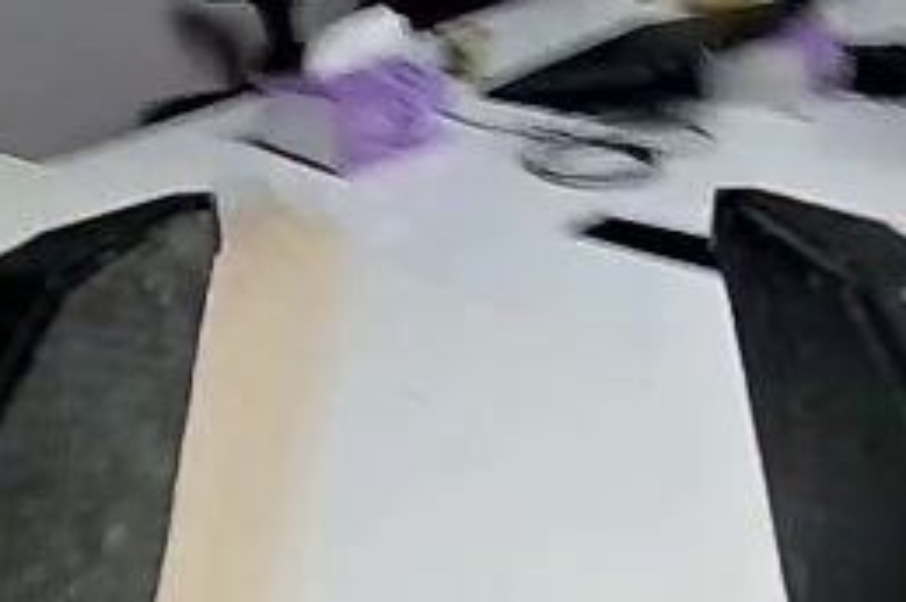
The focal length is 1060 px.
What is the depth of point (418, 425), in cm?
48.1
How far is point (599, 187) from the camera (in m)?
0.743
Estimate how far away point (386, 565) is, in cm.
39.9
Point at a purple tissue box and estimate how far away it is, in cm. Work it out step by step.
Pixel: (348, 124)
Edges: (256, 138), (442, 106)
Size in pixels = sqrt((442 - 256)^2 + (138 - 106)^2) = 189 px
Physical size: about 14.2 cm
Depth = focal length * physical size / size in pixels = 1060 * 14.2 / 189 = 79.6 cm
